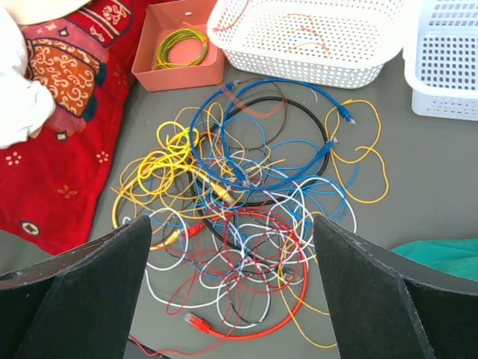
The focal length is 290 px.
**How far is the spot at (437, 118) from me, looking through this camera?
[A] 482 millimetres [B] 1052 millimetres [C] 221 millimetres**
[A] 482 millimetres

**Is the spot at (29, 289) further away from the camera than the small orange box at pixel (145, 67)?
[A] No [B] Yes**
[A] No

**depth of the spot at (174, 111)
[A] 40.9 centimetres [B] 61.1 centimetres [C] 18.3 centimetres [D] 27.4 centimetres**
[B] 61.1 centimetres

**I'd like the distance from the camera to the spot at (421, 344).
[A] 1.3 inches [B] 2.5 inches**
[B] 2.5 inches

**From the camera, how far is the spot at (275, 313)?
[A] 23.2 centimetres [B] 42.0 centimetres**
[B] 42.0 centimetres

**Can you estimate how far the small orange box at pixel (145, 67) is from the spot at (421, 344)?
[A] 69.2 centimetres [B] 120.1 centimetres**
[A] 69.2 centimetres

